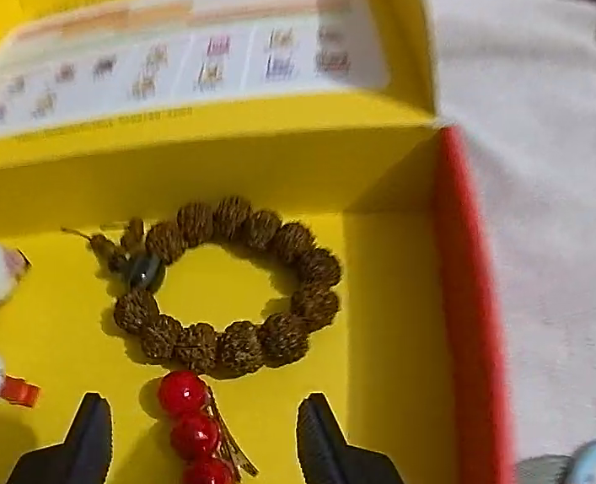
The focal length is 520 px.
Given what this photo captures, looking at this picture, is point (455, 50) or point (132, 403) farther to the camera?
point (455, 50)

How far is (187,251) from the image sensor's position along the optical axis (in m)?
0.248

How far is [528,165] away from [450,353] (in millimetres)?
115

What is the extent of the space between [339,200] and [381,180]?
2.3cm

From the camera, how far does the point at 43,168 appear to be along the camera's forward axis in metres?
0.232

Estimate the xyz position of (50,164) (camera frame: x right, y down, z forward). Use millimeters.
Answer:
(-119, -40, 232)

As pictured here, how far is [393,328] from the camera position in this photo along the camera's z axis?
0.213 metres

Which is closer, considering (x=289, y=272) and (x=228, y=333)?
(x=228, y=333)

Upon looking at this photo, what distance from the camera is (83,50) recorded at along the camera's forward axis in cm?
30.9

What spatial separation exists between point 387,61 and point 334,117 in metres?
0.055

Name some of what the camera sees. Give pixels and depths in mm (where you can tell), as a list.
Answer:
- red three-ball hairpin (196,438): 175 mm
- brown bead bracelet (234,293)

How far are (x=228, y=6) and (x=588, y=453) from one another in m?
0.321

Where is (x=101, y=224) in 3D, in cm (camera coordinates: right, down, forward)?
(-10.3, -1.0, 26.3)

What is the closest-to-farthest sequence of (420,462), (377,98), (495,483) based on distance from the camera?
(495,483)
(420,462)
(377,98)

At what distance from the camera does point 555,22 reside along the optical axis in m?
0.304

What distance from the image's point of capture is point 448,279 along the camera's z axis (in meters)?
0.210

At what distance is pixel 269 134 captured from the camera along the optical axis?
0.219m

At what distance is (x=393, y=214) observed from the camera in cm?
24.9
